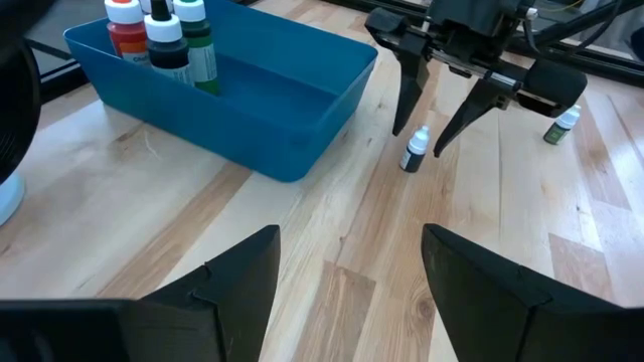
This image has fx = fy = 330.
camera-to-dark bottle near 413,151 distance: 0.306 m
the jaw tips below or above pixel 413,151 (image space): below
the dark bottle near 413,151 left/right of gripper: right
